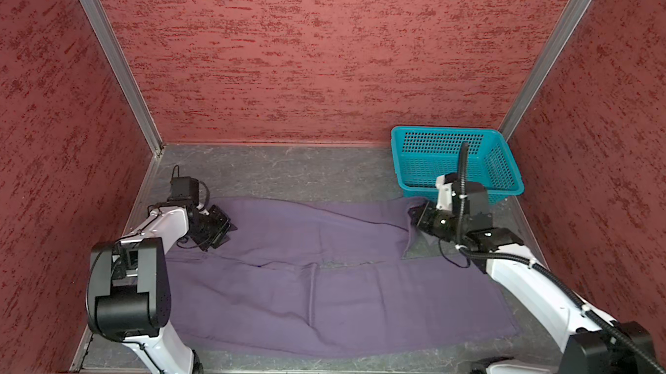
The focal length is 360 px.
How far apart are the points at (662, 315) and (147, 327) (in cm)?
92.0
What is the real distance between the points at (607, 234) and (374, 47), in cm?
72.0
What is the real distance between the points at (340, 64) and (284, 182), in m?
0.40
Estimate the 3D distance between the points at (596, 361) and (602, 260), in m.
0.54
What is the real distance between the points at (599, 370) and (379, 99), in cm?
86.5
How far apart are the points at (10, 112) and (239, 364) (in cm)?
68.8
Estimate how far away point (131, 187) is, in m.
1.13
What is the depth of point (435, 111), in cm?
115.9
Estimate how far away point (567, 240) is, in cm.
94.1
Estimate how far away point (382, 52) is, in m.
0.99
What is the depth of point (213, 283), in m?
0.91
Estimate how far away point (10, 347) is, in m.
0.67
